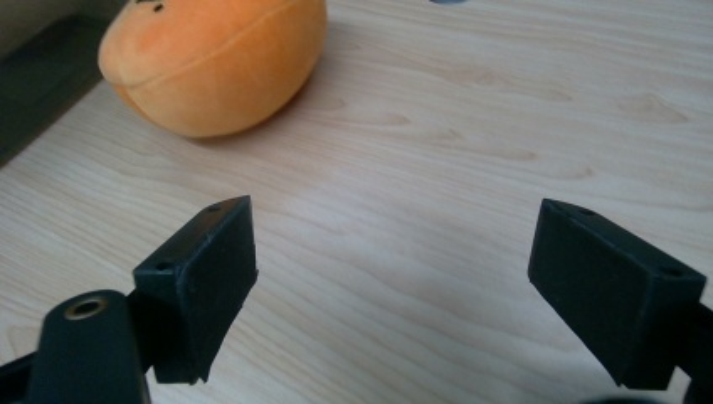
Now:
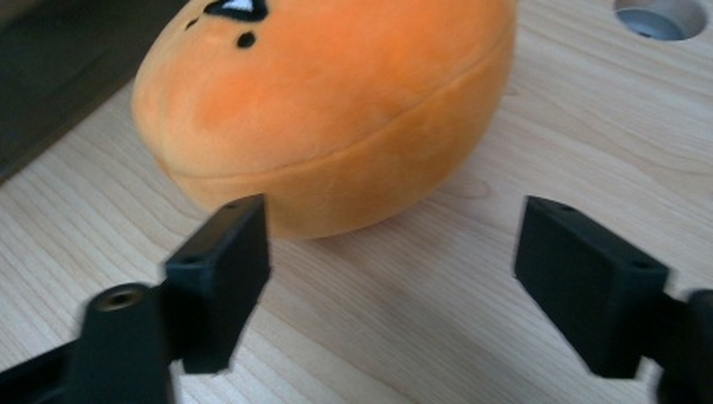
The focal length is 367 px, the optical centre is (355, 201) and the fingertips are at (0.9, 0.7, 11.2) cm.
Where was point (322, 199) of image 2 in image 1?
[210, 82]
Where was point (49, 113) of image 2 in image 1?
[35, 115]
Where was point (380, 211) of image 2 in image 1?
[254, 97]
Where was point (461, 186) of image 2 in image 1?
[326, 104]
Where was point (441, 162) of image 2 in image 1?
[274, 58]
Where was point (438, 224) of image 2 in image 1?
[311, 126]
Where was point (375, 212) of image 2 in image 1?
[248, 93]
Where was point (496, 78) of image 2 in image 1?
[303, 13]
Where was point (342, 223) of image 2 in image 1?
[229, 100]
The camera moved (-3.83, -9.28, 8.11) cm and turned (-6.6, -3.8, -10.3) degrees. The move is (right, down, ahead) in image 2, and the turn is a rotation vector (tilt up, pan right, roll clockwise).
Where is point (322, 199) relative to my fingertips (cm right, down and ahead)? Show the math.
In image 1: (210, 82)
Lens distortion: small
Corrected for the turn = (210, 82) rotated by (6.6, 3.8, 10.3) degrees = (259, 14)
Parallax in y = 14 − 199 = -185 px
Pixels from centre = 14 − 201 = -187 px
Depth = (focal length × move down − pixels from centre × move ahead) / parallax = (367 × (-9.28) − (-187) × 8.11) / (-185) = (-3405.76 − (-1516.57)) / (-185) = -1889.19 / (-185) = 10.2 cm
Right of the camera = (x − centre x) × depth / focal length = (322 − 355) × 10.2 / 367 = -0.9 cm
Down from the camera = (y − centre y) × depth / focal length = (199 − 201) × 10.2 / 367 = -0.1 cm
From the fingertips = (right, down, depth) − fingertips = (-0.9, -0.1, 10.2) − (0.9, 0.7, 11.2) = (-1.8, -0.8, -1.0) cm
Between the fingers? yes
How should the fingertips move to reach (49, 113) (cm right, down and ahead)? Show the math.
In image 1: (35, 115)
Lens distortion: small
Corrected for the turn = (35, 115) rotated by (6.6, 3.8, 10.3) degrees = (87, 21)
Parallax in y = 21 − 113 = -92 px
Pixels from centre = 21 − 201 = -180 px
Depth = (focal length × move down − pixels from centre × move ahead) / parallax = (367 × (-9.28) − (-180) × 8.11) / (-92) = (-3405.76 − (-1459.8)) / (-92) = -1945.96 / (-92) = 21.2 cm
Right of the camera ≈ -17.9 cm
Down from the camera ≈ -5.1 cm
From the fingertips = (right, down, depth) − fingertips = (-17.9, -5.1, 21.2) − (0.9, 0.7, 11.2) = (-18.8, -5.8, 10.0) cm
Between the fingers? no
